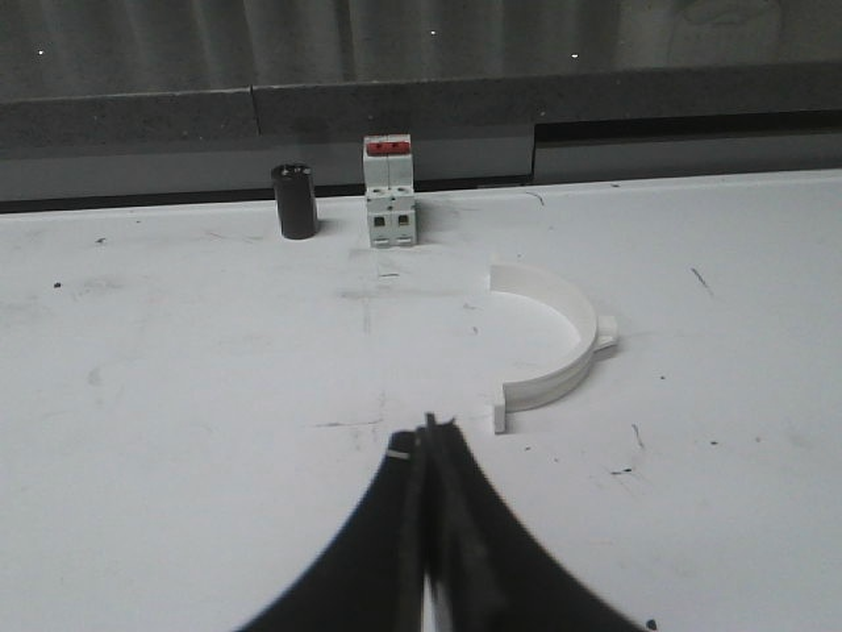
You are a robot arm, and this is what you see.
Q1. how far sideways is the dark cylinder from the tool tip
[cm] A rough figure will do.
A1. 10cm to the left.

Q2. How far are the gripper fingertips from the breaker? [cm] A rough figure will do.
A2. About 38cm.

